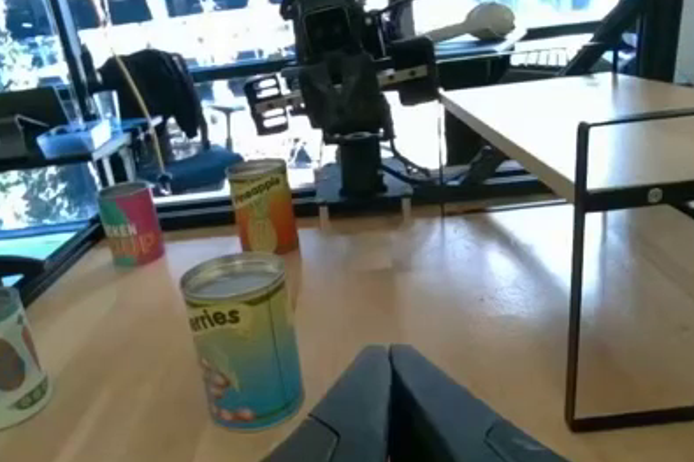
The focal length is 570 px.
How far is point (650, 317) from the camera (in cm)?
44.1
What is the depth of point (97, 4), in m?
3.040
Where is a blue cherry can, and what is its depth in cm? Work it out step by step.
Location: (234, 288)
Endpoints: (229, 257), (257, 429)
Size in pixels = √((257 − 229)² + (429 − 257)²) = 174 px
Real size ≈ 11.4 cm
Distance from the camera = focal length × real size / size in pixels = 570 × 11.4 / 174 = 37.3 cm
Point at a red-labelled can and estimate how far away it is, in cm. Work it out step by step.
Location: (129, 220)
Endpoints: (122, 185), (139, 264)
Size in pixels = √((139 − 122)² + (264 − 185)²) = 81 px
Real size ≈ 9.4 cm
Distance from the camera = focal length × real size / size in pixels = 570 × 9.4 / 81 = 66.1 cm
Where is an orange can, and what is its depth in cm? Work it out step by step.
Location: (259, 178)
Endpoints: (236, 213), (291, 202)
Size in pixels = √((291 − 236)² + (213 − 202)²) = 56 px
Real size ≈ 6.2 cm
Distance from the camera = focal length × real size / size in pixels = 570 × 6.2 / 56 = 63.1 cm
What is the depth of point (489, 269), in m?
0.551
